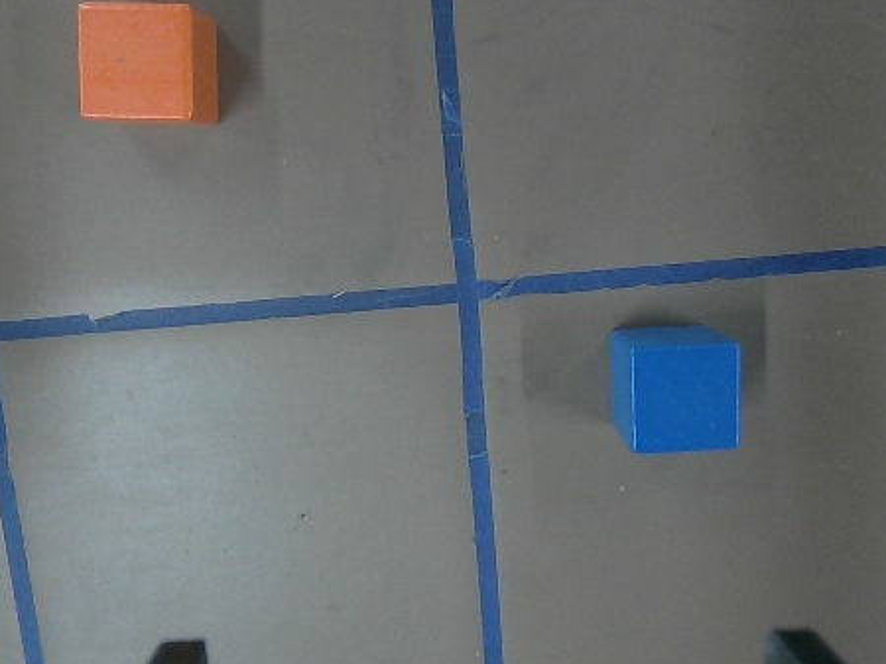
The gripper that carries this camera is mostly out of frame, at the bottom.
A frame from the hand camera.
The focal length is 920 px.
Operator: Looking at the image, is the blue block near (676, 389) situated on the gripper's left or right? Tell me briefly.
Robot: Right, judging by the image.
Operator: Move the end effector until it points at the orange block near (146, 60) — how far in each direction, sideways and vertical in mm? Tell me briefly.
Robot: It needs 127 mm to the left and 145 mm up.
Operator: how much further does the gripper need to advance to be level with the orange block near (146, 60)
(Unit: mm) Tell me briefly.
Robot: 250 mm.
